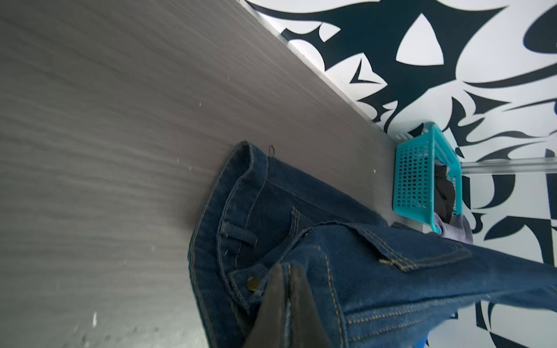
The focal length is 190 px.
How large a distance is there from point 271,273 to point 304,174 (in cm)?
25.5

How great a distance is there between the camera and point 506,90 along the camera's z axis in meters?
0.388

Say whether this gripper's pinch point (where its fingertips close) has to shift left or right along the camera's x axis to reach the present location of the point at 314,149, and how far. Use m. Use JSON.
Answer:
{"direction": "right", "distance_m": 0.062}

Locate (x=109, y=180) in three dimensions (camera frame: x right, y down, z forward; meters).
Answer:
(-0.161, 0.010, 0.180)

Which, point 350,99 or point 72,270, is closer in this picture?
point 72,270

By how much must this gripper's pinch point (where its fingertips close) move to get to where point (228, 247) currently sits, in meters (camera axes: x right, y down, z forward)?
(-0.061, 0.034, 0.126)

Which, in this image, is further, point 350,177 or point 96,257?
point 350,177

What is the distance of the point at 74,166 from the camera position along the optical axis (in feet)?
0.547

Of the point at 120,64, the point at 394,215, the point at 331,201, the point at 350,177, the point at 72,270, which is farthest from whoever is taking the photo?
the point at 394,215

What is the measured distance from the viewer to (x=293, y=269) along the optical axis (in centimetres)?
8.9

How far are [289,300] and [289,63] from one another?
35.0cm

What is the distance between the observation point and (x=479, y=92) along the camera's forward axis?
1.325ft

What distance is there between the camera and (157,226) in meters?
0.201

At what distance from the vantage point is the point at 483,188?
68.3 centimetres

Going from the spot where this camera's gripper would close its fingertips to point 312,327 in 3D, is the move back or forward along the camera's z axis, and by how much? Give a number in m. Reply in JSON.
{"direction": "back", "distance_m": 0.035}

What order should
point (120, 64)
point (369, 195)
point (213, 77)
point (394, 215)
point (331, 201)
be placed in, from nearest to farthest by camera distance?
point (120, 64) → point (213, 77) → point (331, 201) → point (369, 195) → point (394, 215)

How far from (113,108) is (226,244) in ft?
0.558

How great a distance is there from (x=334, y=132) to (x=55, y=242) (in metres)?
0.410

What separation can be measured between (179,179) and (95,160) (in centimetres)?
7.1

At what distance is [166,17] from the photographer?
22.2cm

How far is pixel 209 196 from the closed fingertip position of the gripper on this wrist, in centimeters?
16.4

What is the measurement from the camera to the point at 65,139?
6.49 inches

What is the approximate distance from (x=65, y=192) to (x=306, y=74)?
358 mm

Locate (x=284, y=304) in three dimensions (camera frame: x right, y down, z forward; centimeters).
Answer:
(0.1, 4.7, 7.2)

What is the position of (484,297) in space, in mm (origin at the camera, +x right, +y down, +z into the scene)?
(212, 128, 205)

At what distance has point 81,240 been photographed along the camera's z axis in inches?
6.56

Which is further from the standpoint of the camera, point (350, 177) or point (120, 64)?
point (350, 177)
